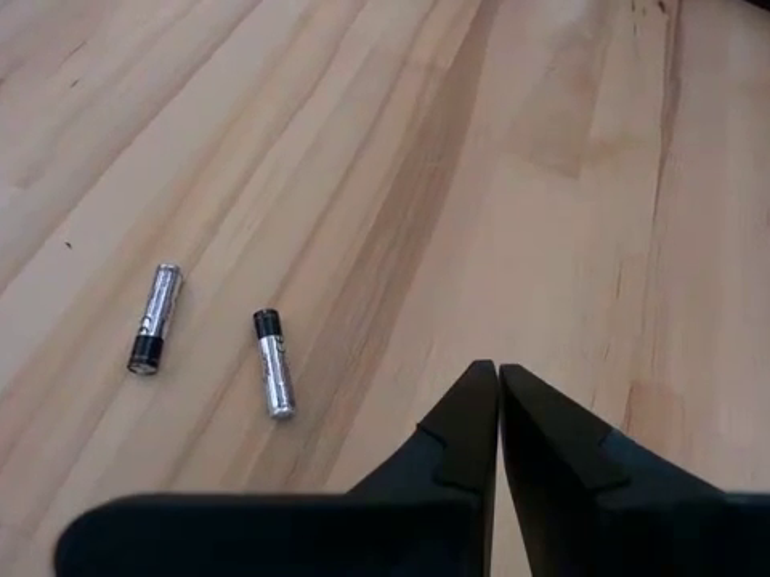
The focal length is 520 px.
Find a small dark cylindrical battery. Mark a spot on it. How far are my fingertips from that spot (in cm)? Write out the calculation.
Where the fingertips would meet: pixel (494, 385), depth ≈ 11.0 cm
Small dark cylindrical battery: pixel (145, 359), depth ≈ 18.9 cm
Forward = object depth - fingertip depth = 18.9 - 11.0 = 7.9 cm
Right of the fingertips ≈ -12.0 cm
Down from the fingertips ≈ 0.5 cm
Distance = √(forward² + right² + down²) = √(7.9² + (-12.0)² + 0.5²) = 14.4 cm
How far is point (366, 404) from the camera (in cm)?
20.7
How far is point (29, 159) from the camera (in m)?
0.223
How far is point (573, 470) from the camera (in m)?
0.062
